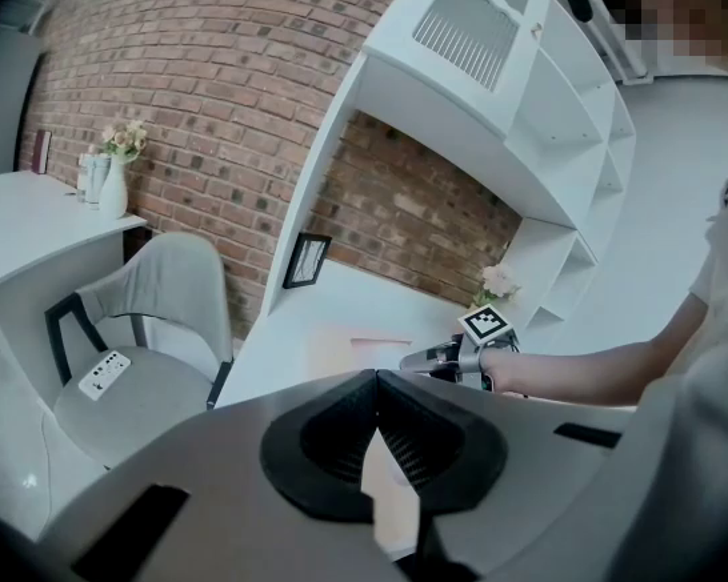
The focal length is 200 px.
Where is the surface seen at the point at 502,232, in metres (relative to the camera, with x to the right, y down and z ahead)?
(0.572, -0.237, 0.703)

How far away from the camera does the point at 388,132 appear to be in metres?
0.500

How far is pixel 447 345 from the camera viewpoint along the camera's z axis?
304mm

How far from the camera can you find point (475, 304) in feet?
2.104

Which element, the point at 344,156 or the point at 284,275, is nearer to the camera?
the point at 284,275

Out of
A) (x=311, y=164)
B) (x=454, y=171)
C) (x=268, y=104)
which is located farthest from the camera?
(x=454, y=171)

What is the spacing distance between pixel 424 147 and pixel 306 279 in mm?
555

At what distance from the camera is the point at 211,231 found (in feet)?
1.861

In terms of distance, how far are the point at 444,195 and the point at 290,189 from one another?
50.9 cm

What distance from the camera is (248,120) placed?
0.431 meters

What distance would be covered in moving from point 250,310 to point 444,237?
783 mm

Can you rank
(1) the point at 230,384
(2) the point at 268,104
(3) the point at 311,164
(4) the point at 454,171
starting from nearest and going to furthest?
(1) the point at 230,384
(3) the point at 311,164
(2) the point at 268,104
(4) the point at 454,171

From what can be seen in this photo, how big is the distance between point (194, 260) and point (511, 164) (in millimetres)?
856

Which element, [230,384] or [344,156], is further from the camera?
[344,156]

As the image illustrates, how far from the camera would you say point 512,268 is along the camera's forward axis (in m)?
0.611

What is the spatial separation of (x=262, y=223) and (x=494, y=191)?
76.7 cm

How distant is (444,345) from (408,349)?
19.0cm

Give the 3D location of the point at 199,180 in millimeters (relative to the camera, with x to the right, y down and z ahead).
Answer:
(-532, -338, 486)

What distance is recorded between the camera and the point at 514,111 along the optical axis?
0.232 metres

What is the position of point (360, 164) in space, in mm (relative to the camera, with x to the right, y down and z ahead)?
(-14, -383, 539)

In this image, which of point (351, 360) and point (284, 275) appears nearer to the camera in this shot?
point (351, 360)

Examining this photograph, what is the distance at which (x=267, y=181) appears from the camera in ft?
1.729

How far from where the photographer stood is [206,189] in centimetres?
50.5
